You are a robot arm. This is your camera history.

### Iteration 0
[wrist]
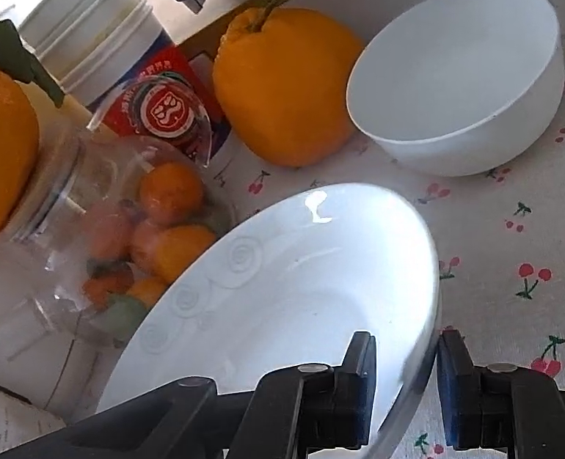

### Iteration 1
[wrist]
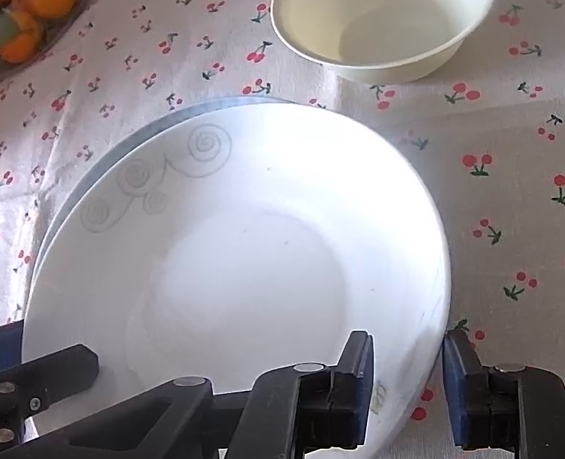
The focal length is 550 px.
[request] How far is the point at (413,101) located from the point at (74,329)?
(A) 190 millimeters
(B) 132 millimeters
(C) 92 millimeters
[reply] A
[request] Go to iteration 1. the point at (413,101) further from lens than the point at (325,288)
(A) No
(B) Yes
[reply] B
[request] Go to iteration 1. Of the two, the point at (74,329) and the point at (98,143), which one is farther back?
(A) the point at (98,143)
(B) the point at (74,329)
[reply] A
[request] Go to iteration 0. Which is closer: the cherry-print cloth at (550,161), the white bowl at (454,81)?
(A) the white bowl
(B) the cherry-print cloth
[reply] B
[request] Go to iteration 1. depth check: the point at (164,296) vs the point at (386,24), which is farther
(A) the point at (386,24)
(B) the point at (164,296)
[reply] A
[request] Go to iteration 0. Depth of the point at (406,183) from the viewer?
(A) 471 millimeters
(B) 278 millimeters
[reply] B
